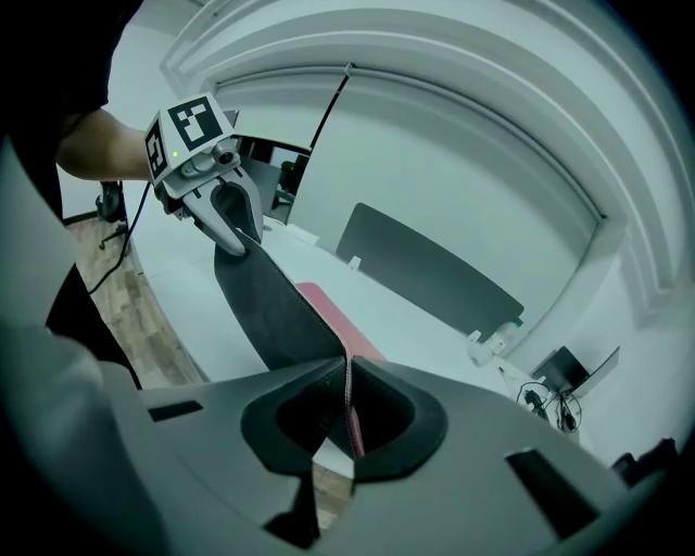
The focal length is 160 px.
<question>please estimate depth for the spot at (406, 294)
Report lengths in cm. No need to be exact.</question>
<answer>64</answer>
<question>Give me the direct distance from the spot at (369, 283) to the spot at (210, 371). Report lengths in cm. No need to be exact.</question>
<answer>55</answer>
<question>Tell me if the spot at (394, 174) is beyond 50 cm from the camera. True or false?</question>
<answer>true</answer>
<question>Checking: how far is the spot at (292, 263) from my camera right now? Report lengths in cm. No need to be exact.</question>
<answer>53</answer>
